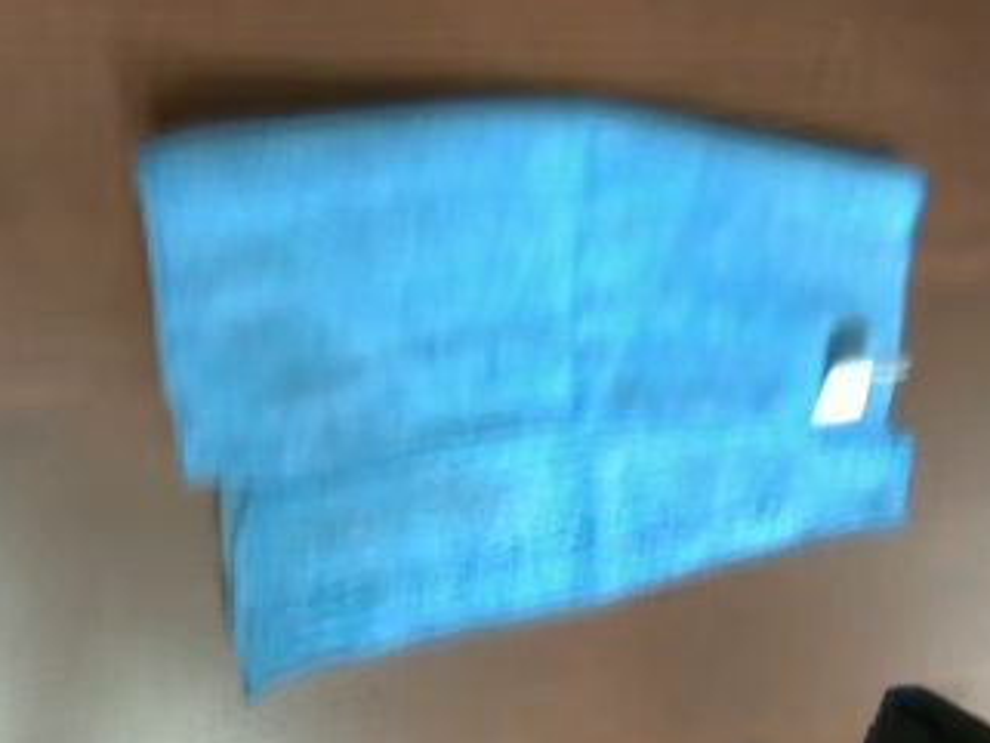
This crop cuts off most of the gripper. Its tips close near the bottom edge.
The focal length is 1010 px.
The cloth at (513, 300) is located 0.260 metres from the end effector's fingertips.
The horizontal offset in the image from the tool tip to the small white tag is 0.179 metres to the right.
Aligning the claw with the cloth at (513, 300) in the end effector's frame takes 0.042 metres to the right and 0.057 metres down.
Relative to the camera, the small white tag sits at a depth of 0.391 metres.
